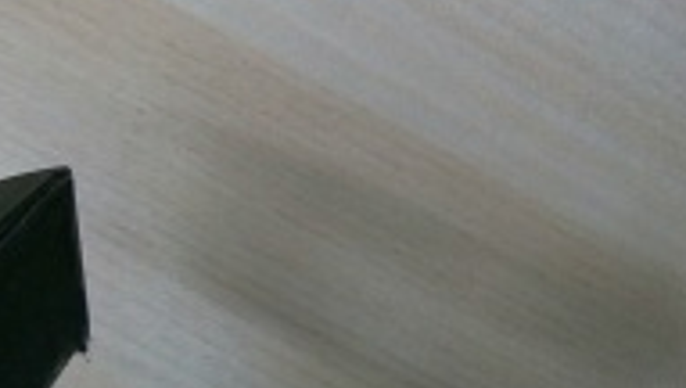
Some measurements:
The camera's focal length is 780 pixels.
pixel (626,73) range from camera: 113 millimetres
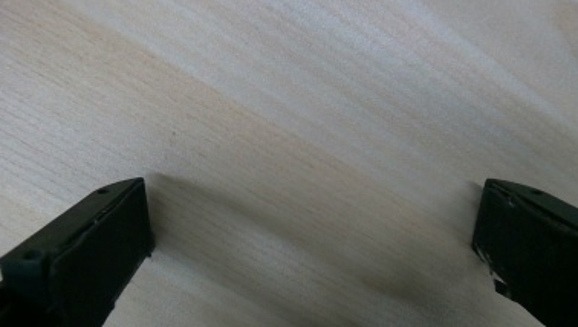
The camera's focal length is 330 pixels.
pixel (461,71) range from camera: 92 millimetres
